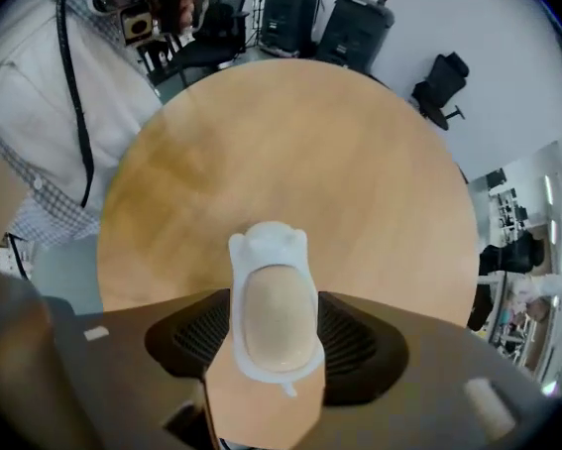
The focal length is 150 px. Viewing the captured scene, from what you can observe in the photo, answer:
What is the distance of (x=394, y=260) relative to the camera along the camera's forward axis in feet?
0.70

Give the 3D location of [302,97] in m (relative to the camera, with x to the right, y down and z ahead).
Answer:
(0.045, -0.252, 0.241)

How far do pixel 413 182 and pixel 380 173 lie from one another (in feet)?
0.33

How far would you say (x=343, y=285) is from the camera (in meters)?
0.20

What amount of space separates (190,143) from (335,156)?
238 millimetres

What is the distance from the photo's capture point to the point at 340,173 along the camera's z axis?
8.78 inches

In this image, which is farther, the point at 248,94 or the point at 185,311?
the point at 248,94

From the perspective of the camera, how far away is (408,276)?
21.3 cm

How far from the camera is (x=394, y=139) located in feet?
0.85

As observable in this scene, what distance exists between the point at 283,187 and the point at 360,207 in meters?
0.12

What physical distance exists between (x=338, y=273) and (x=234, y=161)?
0.720 feet

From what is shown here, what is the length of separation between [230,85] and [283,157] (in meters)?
0.21

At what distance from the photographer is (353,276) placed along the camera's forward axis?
0.657ft

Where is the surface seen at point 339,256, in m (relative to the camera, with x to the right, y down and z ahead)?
(0.082, 0.044, 0.202)

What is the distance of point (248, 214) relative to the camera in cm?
19.4

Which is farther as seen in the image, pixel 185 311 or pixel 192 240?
pixel 192 240

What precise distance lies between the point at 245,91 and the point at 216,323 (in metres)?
0.35

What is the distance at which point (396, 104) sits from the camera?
29.3 centimetres

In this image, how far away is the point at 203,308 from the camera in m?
0.06

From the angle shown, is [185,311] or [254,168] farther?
[254,168]

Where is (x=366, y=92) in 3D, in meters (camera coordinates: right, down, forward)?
(0.222, -0.336, 0.276)
